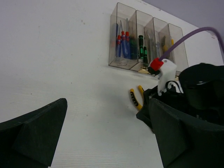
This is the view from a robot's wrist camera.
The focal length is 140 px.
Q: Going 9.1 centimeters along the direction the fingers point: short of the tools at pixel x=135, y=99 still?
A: yes
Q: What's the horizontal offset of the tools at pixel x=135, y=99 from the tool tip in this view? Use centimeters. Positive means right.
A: 7.9
